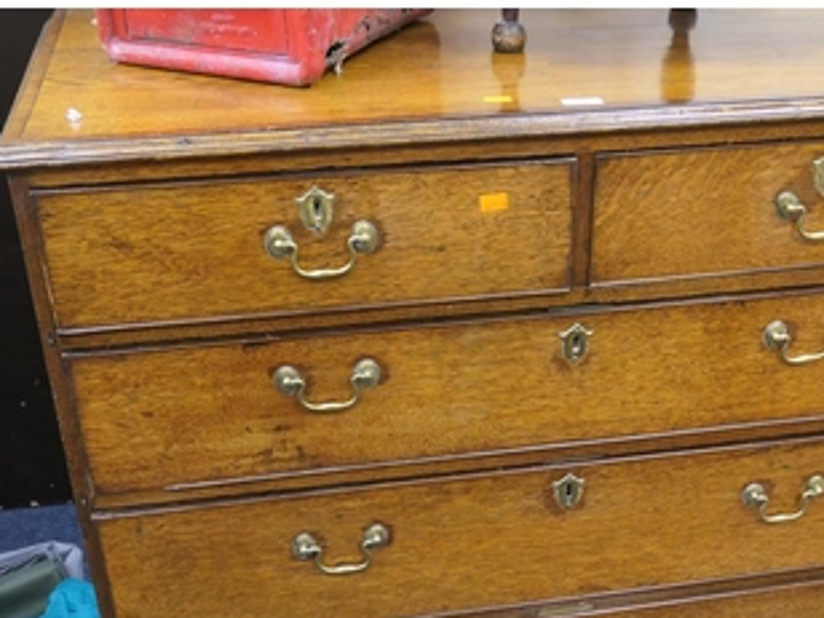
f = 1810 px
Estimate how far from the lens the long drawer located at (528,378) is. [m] Estimated at 1.82 m.
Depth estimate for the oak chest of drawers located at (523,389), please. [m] About 1.83 m.
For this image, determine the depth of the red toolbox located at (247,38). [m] It's about 1.76 m away.
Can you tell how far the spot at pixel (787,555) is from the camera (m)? 2.02 m from the camera.
